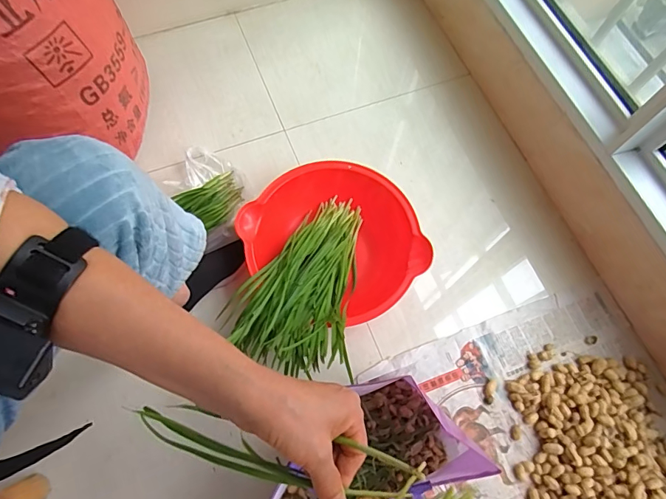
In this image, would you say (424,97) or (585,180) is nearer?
(585,180)

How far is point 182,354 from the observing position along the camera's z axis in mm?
280

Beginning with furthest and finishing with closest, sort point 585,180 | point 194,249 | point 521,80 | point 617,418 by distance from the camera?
point 521,80 > point 585,180 > point 617,418 > point 194,249

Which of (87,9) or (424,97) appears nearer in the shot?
(87,9)

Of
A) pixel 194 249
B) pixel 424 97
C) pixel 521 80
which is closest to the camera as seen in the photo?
pixel 194 249

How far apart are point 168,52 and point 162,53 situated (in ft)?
0.050

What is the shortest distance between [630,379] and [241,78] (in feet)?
3.164

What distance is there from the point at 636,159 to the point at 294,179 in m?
0.581

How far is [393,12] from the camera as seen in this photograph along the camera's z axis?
3.708ft

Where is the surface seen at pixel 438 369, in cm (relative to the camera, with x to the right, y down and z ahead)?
(18.5, 20.9, 75.5)

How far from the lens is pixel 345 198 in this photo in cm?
83.7

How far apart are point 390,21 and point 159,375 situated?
3.663ft

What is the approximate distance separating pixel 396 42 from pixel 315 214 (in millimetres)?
597

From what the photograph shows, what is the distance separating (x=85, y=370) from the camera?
2.398ft

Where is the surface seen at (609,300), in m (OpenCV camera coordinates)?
(0.523, 0.096, 0.820)

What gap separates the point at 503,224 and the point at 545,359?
0.273 m

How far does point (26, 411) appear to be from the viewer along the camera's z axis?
2.338 feet

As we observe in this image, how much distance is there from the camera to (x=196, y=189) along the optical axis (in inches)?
32.85

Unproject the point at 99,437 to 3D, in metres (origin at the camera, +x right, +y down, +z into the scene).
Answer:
(-0.380, 0.306, 0.705)

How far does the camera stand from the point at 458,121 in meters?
0.965

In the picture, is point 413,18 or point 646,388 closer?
point 646,388

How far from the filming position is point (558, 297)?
2.669 feet

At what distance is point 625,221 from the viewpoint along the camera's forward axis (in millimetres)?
739
